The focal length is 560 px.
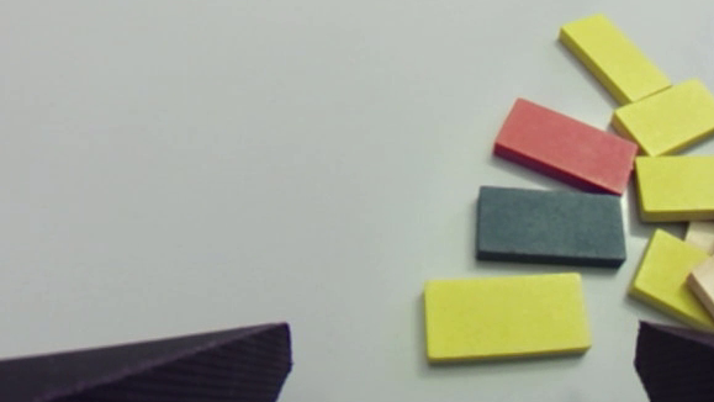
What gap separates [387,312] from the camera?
14.5 cm

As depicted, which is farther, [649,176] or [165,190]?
[165,190]

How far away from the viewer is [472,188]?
161 mm

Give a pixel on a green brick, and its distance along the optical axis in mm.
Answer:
(551, 226), 147 mm

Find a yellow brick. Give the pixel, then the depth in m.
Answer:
[507, 315], 0.136 m

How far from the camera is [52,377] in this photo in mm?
55

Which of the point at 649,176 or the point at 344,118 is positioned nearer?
the point at 649,176

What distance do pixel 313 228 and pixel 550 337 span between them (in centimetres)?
7.1

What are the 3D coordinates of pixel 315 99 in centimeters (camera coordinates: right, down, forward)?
(-1.4, -3.4, 18.5)

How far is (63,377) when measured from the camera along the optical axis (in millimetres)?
56

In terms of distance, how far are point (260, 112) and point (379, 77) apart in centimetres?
4.2

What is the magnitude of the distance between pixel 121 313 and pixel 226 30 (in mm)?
114

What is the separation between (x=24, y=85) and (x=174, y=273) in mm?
127

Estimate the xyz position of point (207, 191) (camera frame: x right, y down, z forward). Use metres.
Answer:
(-0.047, -0.003, 0.170)

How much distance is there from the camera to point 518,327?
0.440 ft

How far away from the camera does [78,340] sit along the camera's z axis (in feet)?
0.49

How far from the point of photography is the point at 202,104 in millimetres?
189

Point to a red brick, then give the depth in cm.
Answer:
[565, 144], 16.0 cm

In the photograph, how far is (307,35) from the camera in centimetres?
20.1

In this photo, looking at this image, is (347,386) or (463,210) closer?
(347,386)
